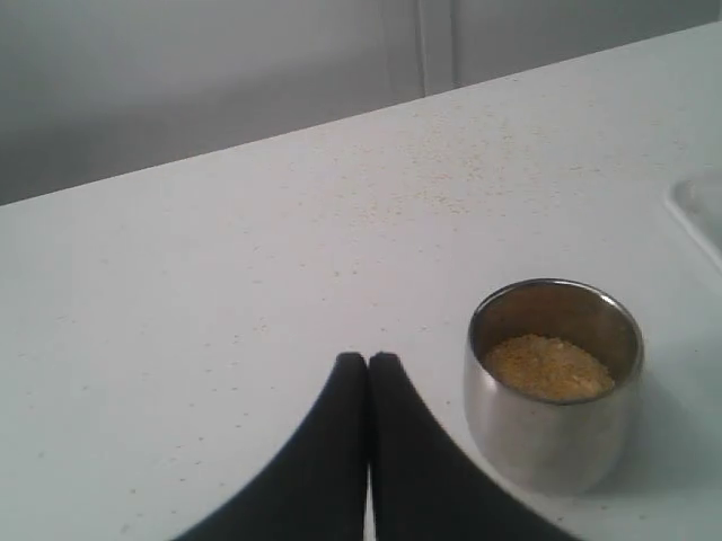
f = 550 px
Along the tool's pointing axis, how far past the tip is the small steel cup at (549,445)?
8.0 centimetres
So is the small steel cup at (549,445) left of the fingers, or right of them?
right
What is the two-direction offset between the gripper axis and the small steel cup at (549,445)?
right 7.4 centimetres, then down 8.1 centimetres
